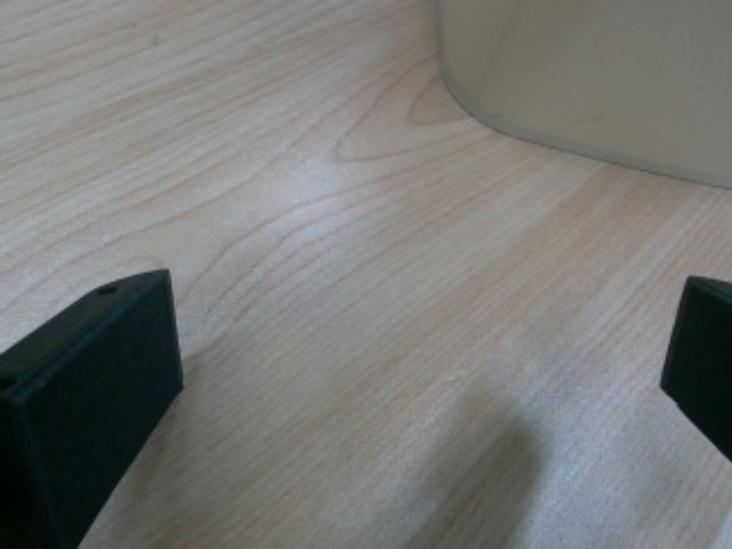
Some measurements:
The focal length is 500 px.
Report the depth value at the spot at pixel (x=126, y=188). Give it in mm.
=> 117 millimeters
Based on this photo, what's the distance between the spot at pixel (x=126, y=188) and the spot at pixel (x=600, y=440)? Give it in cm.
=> 12 centimeters
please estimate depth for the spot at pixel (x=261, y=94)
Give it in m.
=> 0.14 meters
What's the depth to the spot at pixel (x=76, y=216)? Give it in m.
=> 0.11 meters
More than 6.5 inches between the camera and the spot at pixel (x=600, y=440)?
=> no
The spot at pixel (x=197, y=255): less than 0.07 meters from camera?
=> no
